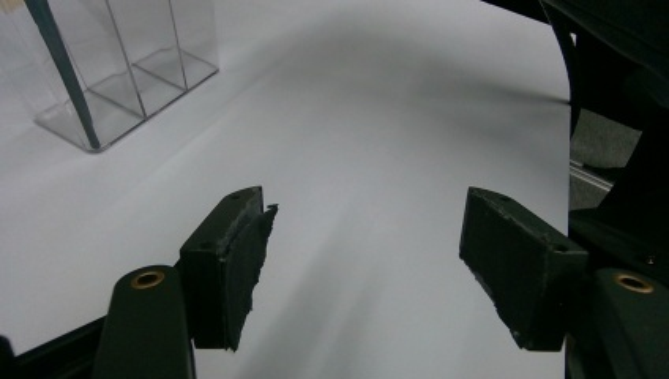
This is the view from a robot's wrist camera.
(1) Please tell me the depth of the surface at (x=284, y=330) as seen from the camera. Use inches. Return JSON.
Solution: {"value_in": 6.9}
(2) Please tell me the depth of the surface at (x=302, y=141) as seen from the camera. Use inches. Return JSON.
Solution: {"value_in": 10.2}
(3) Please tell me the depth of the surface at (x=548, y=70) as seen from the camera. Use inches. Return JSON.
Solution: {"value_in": 15.7}
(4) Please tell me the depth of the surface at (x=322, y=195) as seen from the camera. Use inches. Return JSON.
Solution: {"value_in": 9.1}
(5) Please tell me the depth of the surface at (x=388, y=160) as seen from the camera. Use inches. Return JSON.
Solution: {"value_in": 10.3}
